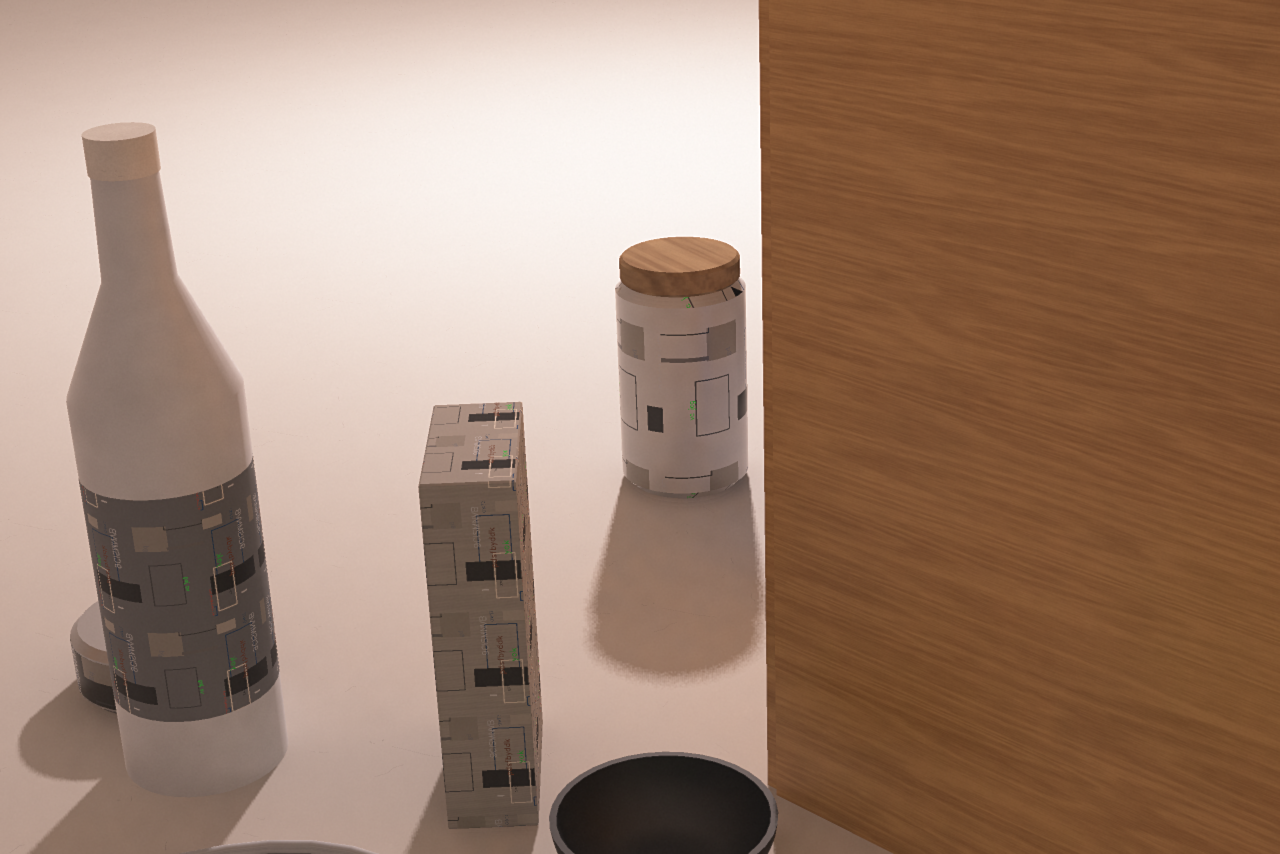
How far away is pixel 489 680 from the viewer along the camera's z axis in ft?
2.740

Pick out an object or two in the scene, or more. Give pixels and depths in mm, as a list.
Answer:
- box [483,613]: 822 mm

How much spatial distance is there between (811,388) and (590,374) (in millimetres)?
582

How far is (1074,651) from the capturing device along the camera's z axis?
73.2 cm

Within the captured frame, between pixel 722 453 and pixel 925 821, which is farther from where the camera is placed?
pixel 722 453

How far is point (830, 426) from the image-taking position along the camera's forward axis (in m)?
0.786

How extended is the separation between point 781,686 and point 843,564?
0.079 m

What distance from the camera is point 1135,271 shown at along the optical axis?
662 mm

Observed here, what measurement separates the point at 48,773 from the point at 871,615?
1.307 ft

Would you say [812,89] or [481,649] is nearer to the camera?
[812,89]

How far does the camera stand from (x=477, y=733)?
0.845 metres

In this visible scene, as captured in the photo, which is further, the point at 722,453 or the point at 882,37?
the point at 722,453

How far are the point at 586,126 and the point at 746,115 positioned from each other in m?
0.165

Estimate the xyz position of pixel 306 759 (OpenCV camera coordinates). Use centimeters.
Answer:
(-15.7, 15.6, 92.1)

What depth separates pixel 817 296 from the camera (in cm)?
76.9

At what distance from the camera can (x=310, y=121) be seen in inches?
80.58

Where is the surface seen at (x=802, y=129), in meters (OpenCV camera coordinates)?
(0.062, -0.114, 0.748)

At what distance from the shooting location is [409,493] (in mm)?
1190
